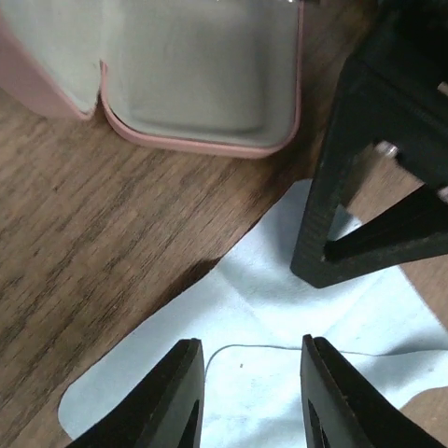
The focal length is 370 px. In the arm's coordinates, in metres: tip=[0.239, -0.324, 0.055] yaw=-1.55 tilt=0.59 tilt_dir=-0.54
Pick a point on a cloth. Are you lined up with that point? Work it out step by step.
Cloth: at (250, 312)
Spot straight below the gripper: (213, 326)
Gap right in the image ≈ 0.015 m
Gap up in the image ≈ 0.005 m
Image right, in the arm's axes = (cos(yaw), sin(yaw)) = (cos(-1.55), sin(-1.55)) = (0.021, -1.000)
Image up, in the arm's axes = (-sin(yaw), cos(yaw)) = (1.000, 0.021)
Move = gap right × image right + gap up × image up = 0.015 × (0.021, -1.000) + 0.005 × (1.000, 0.021) = (0.005, -0.015) m
Goal = tip + move = (0.239, -0.324) + (0.005, -0.015) = (0.244, -0.339) m
Length of the move = √(0.005² + (-0.015)²) = 0.016 m
Lined up (within 0.02 m)? 0.016 < 0.02, so yes
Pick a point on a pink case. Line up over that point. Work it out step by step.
Pink case: at (189, 75)
Spot straight below the gripper: (213, 326)
Gap right in the image ≈ -0.009 m
Gap up in the image ≈ 0.094 m
Image right, in the arm's axes = (cos(yaw), sin(yaw)) = (cos(-1.55), sin(-1.55)) = (0.021, -1.000)
Image up, in the arm's axes = (-sin(yaw), cos(yaw)) = (1.000, 0.021)
Move = gap right × image right + gap up × image up = -0.009 × (0.021, -1.000) + 0.094 × (1.000, 0.021) = (0.094, 0.011) m
Goal = tip + move = (0.239, -0.324) + (0.094, 0.011) = (0.333, -0.313) m
Length of the move = √(0.094² + 0.011²) = 0.095 m
Lined up before moving (within 0.02 m)? 0.095 ≥ 0.02, so no
